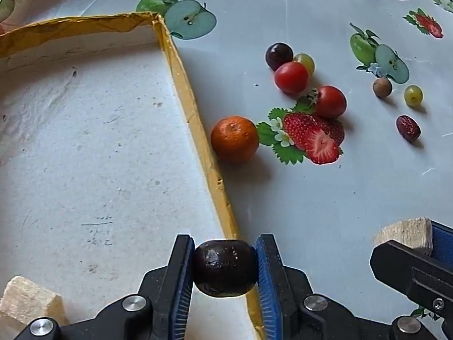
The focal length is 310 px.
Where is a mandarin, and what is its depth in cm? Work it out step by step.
Pixel: (234, 138)
Edge pixels: (234, 115), (234, 163)
Size in pixels = 163 − 115 = 48 px
Actual size ≈ 3.5 cm
Distance from the camera = focal length × actual size / size in pixels = 310 × 3.5 / 48 = 22.6 cm
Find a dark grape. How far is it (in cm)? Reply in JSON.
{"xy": [278, 55], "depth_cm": 28.6}
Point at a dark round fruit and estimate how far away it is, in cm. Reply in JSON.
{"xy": [224, 268], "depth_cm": 10.7}
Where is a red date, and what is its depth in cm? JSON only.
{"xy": [407, 127], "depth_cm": 27.6}
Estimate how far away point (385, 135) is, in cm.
28.3
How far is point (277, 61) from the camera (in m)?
0.289
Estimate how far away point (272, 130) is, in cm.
26.4
